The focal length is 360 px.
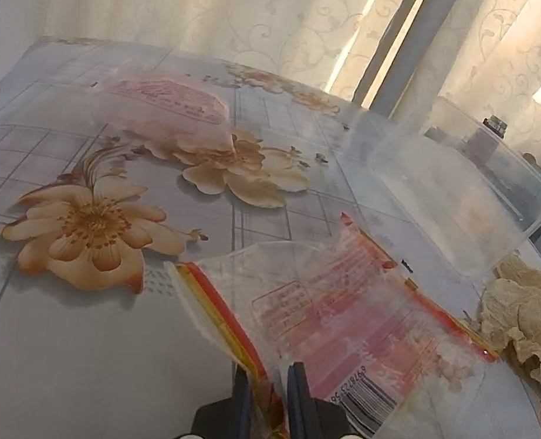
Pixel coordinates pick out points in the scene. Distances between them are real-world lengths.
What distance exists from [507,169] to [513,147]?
1.354 m

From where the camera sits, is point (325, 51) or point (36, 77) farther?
point (325, 51)

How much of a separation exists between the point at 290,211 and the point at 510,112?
1.399 meters

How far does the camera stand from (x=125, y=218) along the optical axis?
0.157 metres

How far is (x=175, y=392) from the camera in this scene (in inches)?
3.94

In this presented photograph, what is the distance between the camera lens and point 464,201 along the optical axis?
0.257 m

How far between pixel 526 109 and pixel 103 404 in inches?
62.45

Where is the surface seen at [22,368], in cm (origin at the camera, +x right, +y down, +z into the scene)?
(-7.7, 4.2, 8.5)

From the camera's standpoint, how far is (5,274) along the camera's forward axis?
0.355 ft

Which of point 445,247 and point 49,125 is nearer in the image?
point 49,125

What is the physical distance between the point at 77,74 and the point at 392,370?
0.353 m

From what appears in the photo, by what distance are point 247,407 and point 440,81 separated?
1.183 meters

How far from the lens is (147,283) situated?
0.434 feet

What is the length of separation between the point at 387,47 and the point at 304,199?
0.988 metres

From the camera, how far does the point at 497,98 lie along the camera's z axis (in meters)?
1.132

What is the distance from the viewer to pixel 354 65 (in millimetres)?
1055

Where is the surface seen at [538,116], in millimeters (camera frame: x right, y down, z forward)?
(1080, -485, 1143)

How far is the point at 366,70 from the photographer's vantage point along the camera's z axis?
41.10 inches

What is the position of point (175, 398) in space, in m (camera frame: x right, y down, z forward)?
(-0.030, 0.054, 0.098)

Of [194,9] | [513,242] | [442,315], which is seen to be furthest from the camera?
[194,9]

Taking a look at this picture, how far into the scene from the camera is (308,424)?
7.4cm

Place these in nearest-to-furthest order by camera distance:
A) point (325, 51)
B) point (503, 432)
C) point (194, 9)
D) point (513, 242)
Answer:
1. point (503, 432)
2. point (513, 242)
3. point (194, 9)
4. point (325, 51)

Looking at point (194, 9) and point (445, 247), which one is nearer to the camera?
point (445, 247)
